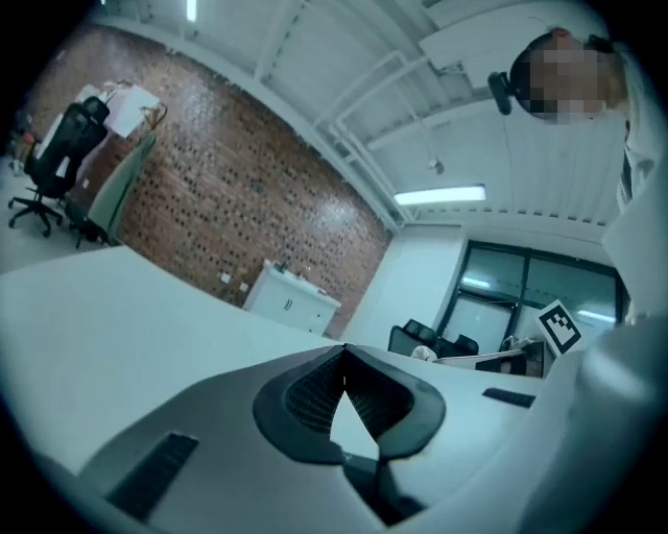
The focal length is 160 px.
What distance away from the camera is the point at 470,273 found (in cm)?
203.3

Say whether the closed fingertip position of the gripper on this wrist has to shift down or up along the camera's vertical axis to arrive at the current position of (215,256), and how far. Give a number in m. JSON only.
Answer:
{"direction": "up", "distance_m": 0.185}

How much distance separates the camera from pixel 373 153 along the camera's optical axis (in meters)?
2.039

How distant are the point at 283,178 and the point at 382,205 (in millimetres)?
1727

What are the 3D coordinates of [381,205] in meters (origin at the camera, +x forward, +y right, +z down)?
(2.604, 0.708, -1.074)

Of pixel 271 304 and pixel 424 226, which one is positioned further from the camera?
pixel 424 226

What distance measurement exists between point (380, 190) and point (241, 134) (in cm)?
222.1

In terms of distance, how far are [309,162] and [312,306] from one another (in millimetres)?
1905

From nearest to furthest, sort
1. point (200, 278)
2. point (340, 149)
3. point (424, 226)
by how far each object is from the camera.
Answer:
point (200, 278), point (340, 149), point (424, 226)

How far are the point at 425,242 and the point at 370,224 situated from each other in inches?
39.51

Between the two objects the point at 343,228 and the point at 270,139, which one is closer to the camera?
the point at 270,139

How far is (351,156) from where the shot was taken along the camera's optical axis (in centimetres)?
206.3

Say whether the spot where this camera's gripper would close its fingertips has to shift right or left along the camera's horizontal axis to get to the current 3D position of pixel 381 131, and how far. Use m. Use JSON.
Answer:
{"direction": "right", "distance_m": 0.515}

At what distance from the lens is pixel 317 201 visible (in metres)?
2.104

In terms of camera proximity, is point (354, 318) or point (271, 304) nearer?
point (271, 304)

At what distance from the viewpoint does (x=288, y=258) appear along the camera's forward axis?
202.8cm

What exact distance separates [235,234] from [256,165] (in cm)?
86.2

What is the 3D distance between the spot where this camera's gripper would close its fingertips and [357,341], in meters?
2.667

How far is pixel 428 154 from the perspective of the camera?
5.256ft

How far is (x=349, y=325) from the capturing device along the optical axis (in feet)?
9.112

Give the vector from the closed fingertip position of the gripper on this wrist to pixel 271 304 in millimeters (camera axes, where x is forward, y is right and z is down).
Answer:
(1439, -724, 328)

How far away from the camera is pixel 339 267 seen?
8.246 feet

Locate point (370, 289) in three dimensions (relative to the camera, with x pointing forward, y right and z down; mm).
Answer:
(2862, 538, 403)

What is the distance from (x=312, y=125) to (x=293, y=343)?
246.9 centimetres

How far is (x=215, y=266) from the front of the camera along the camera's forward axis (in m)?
1.542

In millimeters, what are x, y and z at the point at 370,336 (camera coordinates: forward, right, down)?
(2381, 466, 1099)

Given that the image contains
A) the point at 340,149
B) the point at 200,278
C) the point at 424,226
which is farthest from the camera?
the point at 424,226
